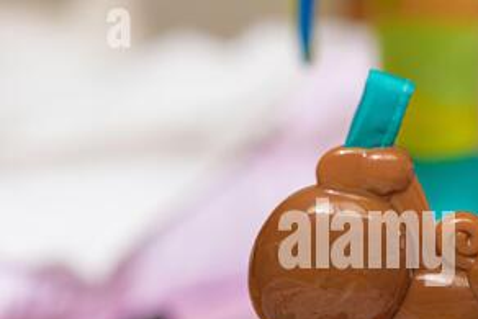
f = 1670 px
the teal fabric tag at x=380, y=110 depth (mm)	569
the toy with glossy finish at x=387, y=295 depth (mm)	561
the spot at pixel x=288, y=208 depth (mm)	562
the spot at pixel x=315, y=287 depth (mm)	554
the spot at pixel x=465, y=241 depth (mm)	565
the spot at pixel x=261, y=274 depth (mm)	563
